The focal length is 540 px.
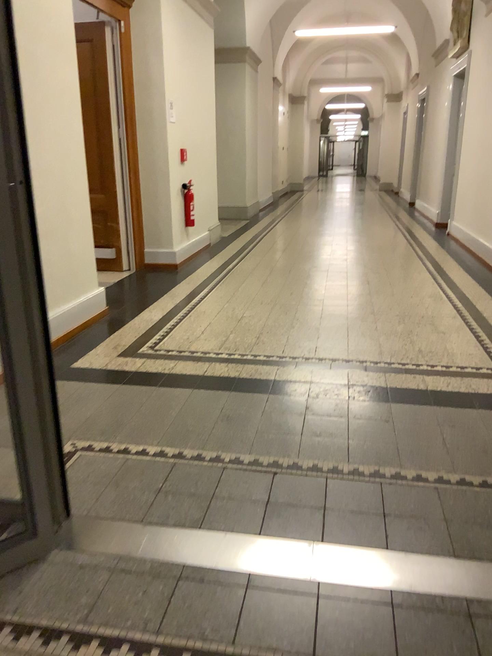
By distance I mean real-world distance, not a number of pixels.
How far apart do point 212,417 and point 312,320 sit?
5.46ft

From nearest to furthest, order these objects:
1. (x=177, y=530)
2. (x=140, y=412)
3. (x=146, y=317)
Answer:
(x=177, y=530)
(x=140, y=412)
(x=146, y=317)

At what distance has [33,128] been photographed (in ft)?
10.9

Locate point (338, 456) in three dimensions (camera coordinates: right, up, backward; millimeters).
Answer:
(378, -548, -2201)

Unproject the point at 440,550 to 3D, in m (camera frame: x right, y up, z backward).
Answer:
(0.61, -0.71, -1.68)

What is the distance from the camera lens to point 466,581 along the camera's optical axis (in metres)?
1.54

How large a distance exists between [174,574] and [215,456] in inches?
26.0

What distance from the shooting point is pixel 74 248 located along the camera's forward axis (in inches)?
147

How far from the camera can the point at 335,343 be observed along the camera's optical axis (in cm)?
353

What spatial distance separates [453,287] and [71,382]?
3444 mm

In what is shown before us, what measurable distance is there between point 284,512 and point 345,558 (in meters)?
0.29

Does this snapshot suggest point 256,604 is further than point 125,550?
No

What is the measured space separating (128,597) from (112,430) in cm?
100

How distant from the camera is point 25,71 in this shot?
3.18 m

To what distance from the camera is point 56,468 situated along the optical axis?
1687mm

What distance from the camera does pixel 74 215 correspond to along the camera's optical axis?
3688mm

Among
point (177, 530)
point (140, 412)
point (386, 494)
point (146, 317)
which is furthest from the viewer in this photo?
point (146, 317)

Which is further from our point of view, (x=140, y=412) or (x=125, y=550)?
(x=140, y=412)

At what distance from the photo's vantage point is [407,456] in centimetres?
220

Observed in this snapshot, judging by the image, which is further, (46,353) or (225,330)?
(225,330)

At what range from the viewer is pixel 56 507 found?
1.70 meters

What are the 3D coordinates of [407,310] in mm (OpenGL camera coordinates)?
(1265, 83, -4227)

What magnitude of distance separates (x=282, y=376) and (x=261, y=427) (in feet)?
2.02
